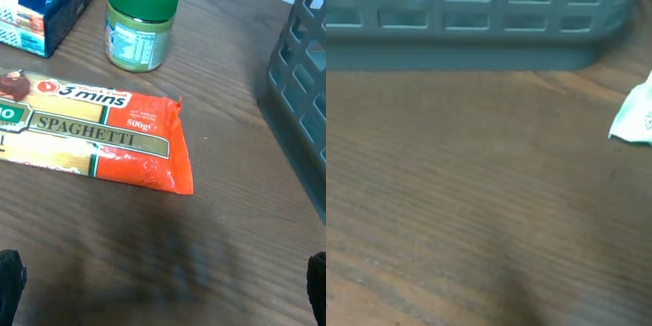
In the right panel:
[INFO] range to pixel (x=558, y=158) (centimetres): 28.7
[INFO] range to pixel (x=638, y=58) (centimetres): 35.3
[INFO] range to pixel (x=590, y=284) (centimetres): 23.8
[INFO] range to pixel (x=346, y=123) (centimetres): 29.7
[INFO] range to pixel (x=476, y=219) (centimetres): 26.0
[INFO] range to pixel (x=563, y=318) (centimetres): 22.7
